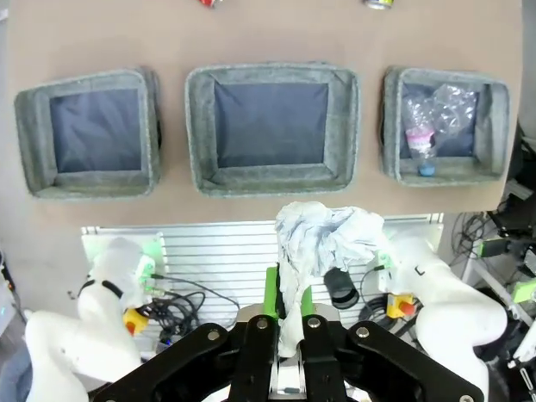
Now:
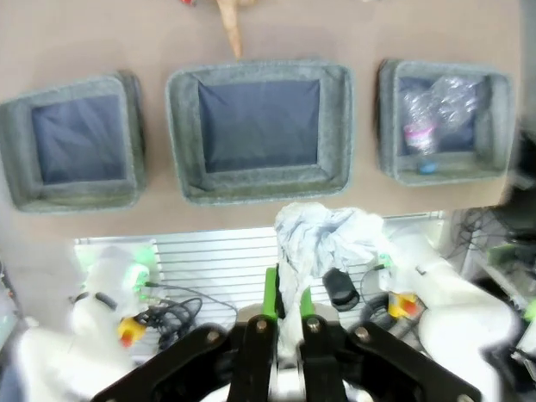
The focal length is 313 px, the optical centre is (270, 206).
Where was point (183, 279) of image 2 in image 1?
[188, 272]
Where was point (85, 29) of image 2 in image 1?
[108, 25]
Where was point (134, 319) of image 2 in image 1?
[137, 311]
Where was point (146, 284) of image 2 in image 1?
[151, 276]
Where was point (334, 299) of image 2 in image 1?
[335, 298]
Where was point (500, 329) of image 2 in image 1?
[495, 328]
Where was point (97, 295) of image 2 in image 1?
[104, 283]
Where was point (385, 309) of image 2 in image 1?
[384, 310]
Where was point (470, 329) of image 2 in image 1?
[465, 326]
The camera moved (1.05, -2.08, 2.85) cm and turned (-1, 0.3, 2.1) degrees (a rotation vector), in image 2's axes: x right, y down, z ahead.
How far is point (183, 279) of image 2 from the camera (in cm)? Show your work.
Same point in image 1: (188, 272)
Lens distortion: small
Corrected for the turn = (188, 272) rotated by (1, -0.3, -2.1) degrees = (189, 269)
Shift in y = 269 − 279 = -10 px
Pixels from centre = 269 − 206 = 63 px
Depth = (focal length × move down − pixels from centre × move ahead) / shift = (313 × (-2.08) − 63 × 2.85) / (-10) = (-651.04 − 179.55) / (-10) = -830.59 / (-10) = 83.1 cm
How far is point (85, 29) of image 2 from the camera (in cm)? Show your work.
Same point in image 1: (108, 25)
Lens distortion: too large to triangulate
Estimated depth ≈ 42.2 cm
